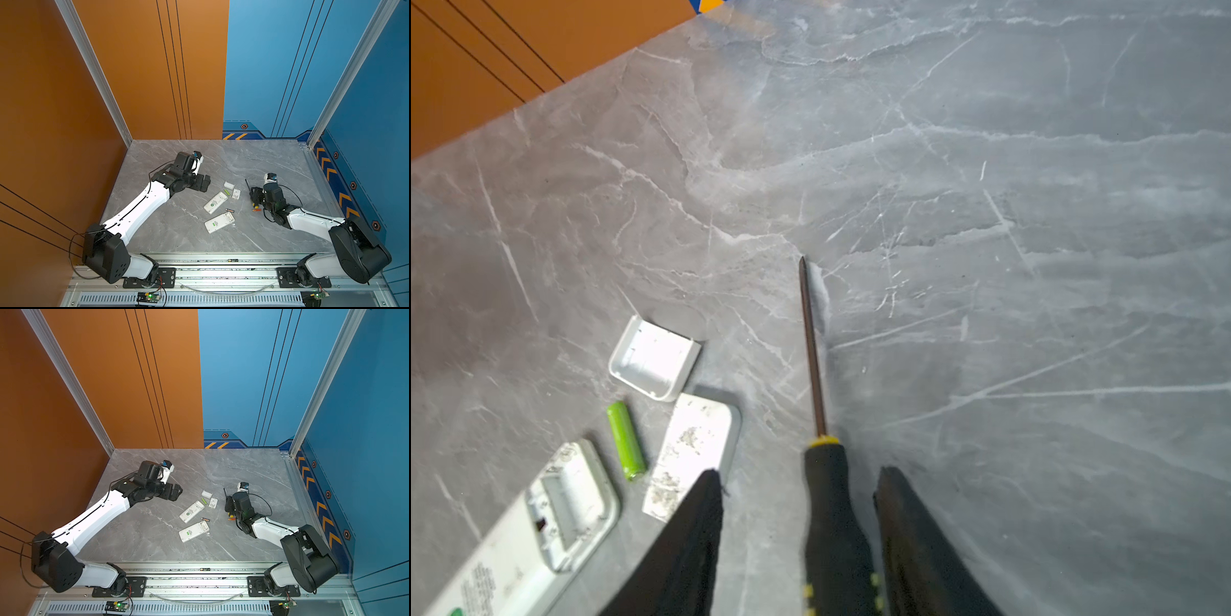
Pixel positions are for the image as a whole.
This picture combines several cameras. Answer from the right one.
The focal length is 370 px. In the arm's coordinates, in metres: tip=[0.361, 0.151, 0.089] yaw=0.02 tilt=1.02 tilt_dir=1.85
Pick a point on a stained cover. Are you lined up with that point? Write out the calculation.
Stained cover: pixel (692, 452)
Spot straight below the gripper: (852, 488)
Error right in the image ~ -0.084 m
Error up in the image ~ 0.016 m
Image right, in the arm's axes = (cos(yaw), sin(yaw)) = (cos(0.02), sin(0.02)) = (1.000, 0.020)
Image up, in the arm's axes = (-sin(yaw), cos(yaw)) = (-0.020, 1.000)
Move = error right * image right + error up * image up = -0.084 * (1.000, 0.020) + 0.016 * (-0.020, 1.000) = (-0.084, 0.014) m
New position = tip + move = (0.361, 0.151) + (-0.084, 0.014) = (0.277, 0.165) m
Distance to move = sqrt((-0.084)**2 + 0.014**2) = 0.085 m
Lined up (within 0.02 m)? 0.085 >= 0.02, so no
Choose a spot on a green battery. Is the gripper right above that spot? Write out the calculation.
Green battery: pixel (626, 441)
Spot straight below the gripper: (852, 488)
Error right in the image ~ -0.132 m
Error up in the image ~ 0.024 m
Image right, in the arm's axes = (cos(yaw), sin(yaw)) = (cos(0.02), sin(0.02)) = (1.000, 0.020)
Image up, in the arm's axes = (-sin(yaw), cos(yaw)) = (-0.020, 1.000)
Move = error right * image right + error up * image up = -0.132 * (1.000, 0.020) + 0.024 * (-0.020, 1.000) = (-0.132, 0.021) m
New position = tip + move = (0.361, 0.151) + (-0.132, 0.021) = (0.229, 0.172) m
Distance to move = sqrt((-0.132)**2 + 0.021**2) = 0.134 m
Lined up (within 0.02 m)? 0.134 >= 0.02, so no
